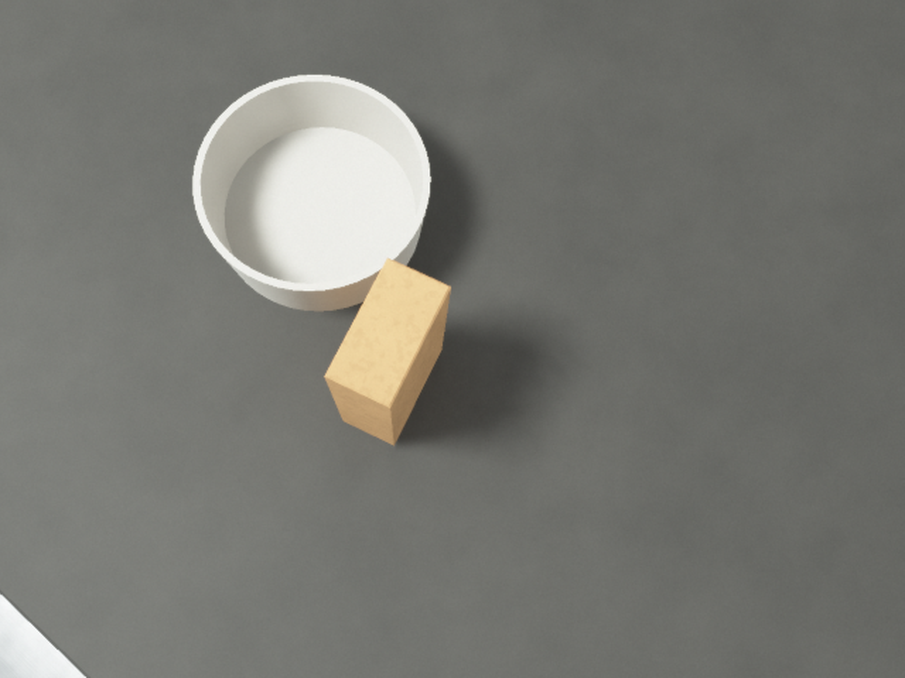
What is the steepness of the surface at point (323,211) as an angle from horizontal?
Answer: 0°
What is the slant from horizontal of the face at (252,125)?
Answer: 85°
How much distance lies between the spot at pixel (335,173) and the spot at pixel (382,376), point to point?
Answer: 16.1 centimeters
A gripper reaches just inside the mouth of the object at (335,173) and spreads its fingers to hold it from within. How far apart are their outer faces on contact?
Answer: 10.2 centimeters
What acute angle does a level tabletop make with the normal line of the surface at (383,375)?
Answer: 90°
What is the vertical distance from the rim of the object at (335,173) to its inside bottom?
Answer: 3.8 centimeters
